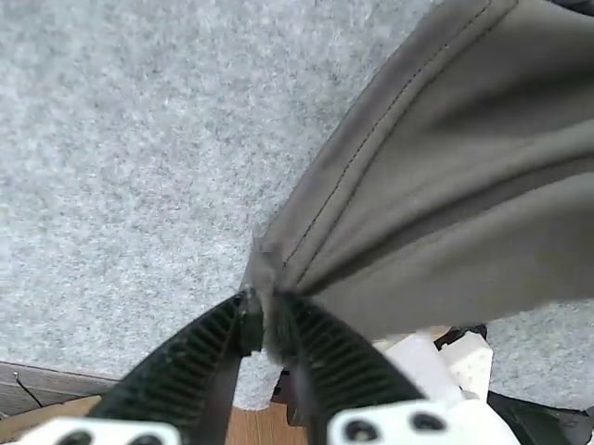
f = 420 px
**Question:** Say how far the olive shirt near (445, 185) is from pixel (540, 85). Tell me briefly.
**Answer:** It's about 5.4 centimetres.

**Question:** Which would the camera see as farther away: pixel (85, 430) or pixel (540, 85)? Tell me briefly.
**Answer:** Probably pixel (540, 85).

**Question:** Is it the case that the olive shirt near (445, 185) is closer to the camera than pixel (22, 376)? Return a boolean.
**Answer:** true

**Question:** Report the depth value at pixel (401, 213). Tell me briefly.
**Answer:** I'd say 18.5 centimetres.

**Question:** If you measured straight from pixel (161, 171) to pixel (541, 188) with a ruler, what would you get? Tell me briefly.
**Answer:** That's roughly 16.9 centimetres.

